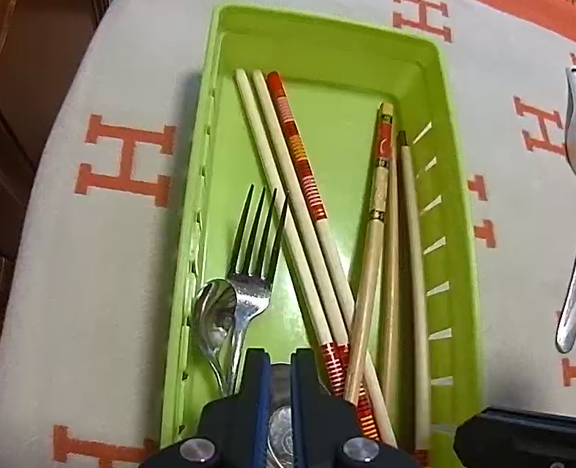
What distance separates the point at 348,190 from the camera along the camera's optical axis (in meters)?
0.224

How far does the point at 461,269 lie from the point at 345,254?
0.057 m

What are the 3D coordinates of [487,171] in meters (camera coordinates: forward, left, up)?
(0.249, -0.119, 0.037)

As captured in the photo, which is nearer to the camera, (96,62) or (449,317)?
(449,317)

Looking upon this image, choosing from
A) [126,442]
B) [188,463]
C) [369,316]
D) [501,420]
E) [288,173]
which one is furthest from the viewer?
[288,173]

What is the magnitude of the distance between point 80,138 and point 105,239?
0.181ft

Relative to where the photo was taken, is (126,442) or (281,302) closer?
(126,442)

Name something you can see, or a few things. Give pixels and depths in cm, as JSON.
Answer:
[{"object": "green utensil tray", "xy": [331, 24], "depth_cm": 20.9}, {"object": "small spoon", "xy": [214, 313], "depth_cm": 18.0}, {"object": "orange-lettered cloth", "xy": [118, 85], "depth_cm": 21.9}, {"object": "fork", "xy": [257, 255], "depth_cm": 20.3}]

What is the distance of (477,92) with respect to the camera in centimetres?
27.1

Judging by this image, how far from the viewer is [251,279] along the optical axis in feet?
0.637

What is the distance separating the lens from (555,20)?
1.087ft

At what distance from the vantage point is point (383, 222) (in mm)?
216

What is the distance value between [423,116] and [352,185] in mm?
52

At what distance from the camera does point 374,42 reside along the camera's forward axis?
21.7cm

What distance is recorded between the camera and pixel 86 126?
0.207 metres

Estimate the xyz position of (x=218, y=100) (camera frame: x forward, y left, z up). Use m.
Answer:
(0.219, 0.035, 0.067)

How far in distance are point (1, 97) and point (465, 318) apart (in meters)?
0.362

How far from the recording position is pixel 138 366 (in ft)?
0.580
